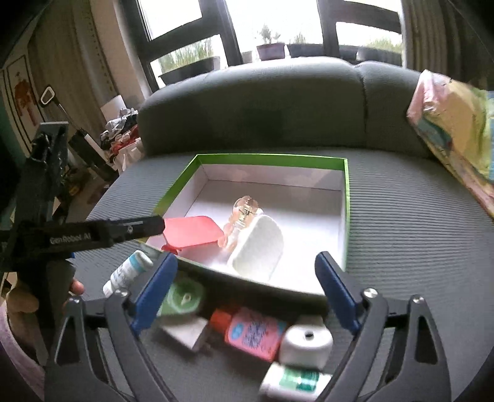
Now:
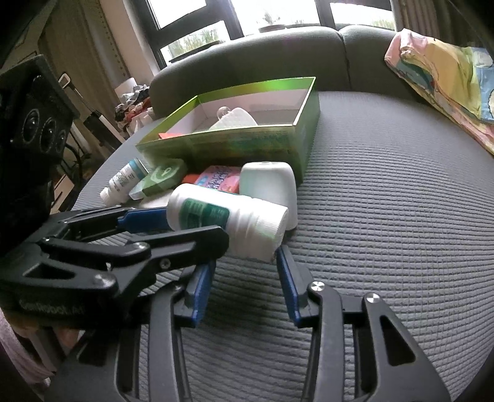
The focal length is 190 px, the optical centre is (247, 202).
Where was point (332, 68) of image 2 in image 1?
[349, 119]
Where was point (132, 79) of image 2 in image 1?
[119, 97]
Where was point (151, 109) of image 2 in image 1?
[140, 140]
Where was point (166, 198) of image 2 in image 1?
[192, 329]
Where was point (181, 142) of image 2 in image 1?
[198, 269]
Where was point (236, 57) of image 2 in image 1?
[239, 94]
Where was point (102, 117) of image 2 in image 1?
[87, 136]
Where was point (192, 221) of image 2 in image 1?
out of view
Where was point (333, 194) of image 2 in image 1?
hidden
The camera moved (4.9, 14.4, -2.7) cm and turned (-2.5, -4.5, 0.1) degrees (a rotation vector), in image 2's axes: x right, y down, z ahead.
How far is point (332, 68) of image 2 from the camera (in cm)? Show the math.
Match in image 1: (349, 119)
Lens distortion: too large to triangulate
Estimated depth ≈ 39.2 cm
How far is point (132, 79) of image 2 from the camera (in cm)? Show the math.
Match in image 1: (119, 97)
Lens distortion: too large to triangulate
Estimated depth ≈ 91.4 cm
